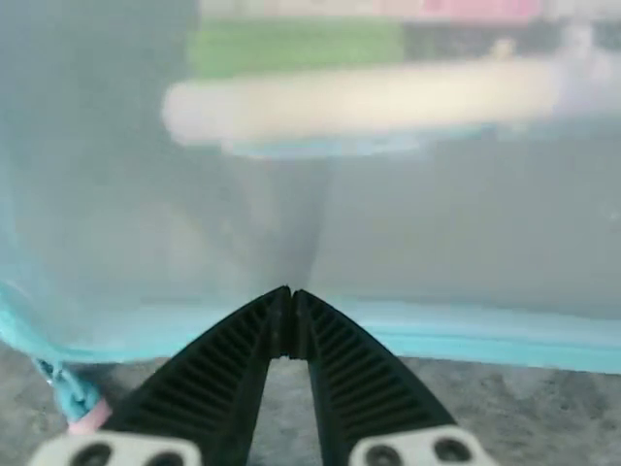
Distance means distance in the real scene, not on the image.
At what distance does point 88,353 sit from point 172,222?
0.196 feet

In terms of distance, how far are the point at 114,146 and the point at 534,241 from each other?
0.386 feet

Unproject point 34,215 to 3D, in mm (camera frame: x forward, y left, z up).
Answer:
(126, 82, 5)

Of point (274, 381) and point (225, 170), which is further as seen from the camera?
point (274, 381)

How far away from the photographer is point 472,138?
111mm

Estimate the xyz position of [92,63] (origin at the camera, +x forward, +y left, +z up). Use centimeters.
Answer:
(10.9, 5.6, 4.2)

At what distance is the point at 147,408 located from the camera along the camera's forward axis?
82mm

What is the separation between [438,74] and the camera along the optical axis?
0.105 m

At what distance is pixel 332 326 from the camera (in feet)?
0.348

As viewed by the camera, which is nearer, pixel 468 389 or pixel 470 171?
pixel 470 171

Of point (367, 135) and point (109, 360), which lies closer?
point (367, 135)

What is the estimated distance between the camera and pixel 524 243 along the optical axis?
124 mm

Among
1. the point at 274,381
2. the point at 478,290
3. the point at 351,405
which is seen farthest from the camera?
the point at 274,381

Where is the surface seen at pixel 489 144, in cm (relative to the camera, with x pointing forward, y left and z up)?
(11.2, -4.3, 2.3)

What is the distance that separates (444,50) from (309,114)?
0.035 m

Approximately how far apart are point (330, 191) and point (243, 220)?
2.7cm

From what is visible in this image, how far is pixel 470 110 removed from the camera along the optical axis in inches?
4.25

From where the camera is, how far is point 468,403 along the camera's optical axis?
5.99 inches

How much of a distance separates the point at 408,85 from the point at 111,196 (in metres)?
0.086

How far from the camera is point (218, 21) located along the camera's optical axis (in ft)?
0.340

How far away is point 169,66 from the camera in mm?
108

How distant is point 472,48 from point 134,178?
0.093m

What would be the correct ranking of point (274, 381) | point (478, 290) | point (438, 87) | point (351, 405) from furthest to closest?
point (274, 381) > point (478, 290) > point (438, 87) > point (351, 405)
